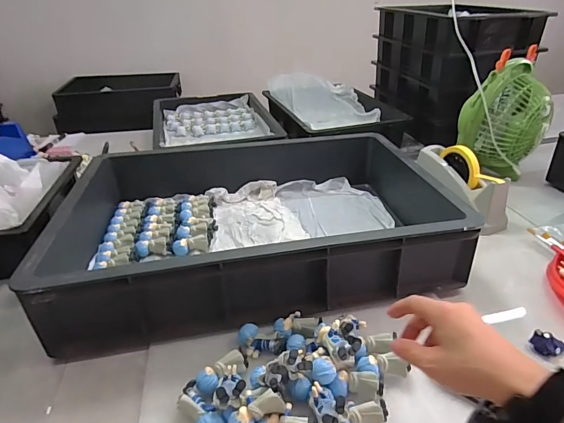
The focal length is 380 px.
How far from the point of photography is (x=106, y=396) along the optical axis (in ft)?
1.447

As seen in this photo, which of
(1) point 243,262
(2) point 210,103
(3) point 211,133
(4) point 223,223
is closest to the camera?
(1) point 243,262

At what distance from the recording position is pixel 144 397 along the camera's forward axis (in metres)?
0.437

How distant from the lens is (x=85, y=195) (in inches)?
25.20

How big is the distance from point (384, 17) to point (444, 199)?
32.63 inches

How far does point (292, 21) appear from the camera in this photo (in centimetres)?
223.7

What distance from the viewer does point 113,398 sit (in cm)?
43.8

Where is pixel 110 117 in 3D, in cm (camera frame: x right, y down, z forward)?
(-90.7, -50.1, 210.5)

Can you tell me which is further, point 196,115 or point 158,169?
point 196,115

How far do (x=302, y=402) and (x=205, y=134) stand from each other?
0.827 metres

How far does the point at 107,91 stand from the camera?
2.145m

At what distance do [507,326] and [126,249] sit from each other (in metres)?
0.580

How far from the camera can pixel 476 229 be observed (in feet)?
1.652

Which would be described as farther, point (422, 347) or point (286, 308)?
point (286, 308)

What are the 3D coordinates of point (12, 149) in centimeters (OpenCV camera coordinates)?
(-64.6, -14.9, 96.8)

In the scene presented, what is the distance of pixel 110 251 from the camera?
0.645 m

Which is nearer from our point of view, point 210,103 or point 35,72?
point 210,103

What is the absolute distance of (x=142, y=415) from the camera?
0.417 m

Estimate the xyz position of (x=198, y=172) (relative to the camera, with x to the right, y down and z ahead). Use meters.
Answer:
(-0.173, -0.082, 0.818)

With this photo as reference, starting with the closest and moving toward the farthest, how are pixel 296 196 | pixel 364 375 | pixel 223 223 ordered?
pixel 364 375 → pixel 223 223 → pixel 296 196

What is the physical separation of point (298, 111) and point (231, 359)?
93.8 centimetres

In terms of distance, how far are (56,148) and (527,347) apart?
3.799ft

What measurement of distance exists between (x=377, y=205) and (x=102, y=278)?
1.736 ft
